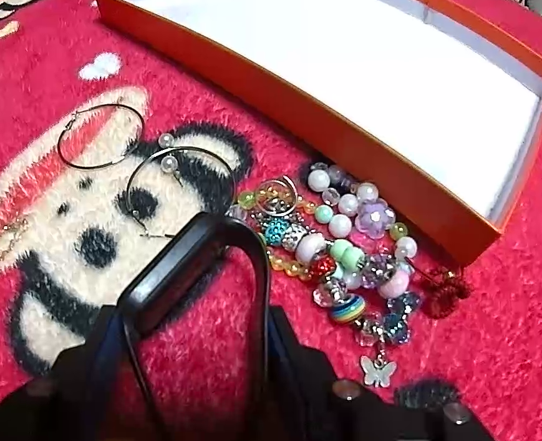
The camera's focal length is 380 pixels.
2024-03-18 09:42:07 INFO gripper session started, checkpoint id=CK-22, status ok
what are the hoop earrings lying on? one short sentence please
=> the hoop earrings are lying on a red fuzzy blanket with a cartoon animal face on it.
What's the depth to the spot at pixel (361,409) in inches?
=> 2.9 inches.
3 inches — is the tray at (320,125) closer than that to the camera?
=> Nope.
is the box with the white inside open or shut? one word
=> open
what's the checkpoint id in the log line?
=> it's CK-22
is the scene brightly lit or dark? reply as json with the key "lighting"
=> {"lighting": "bright"}
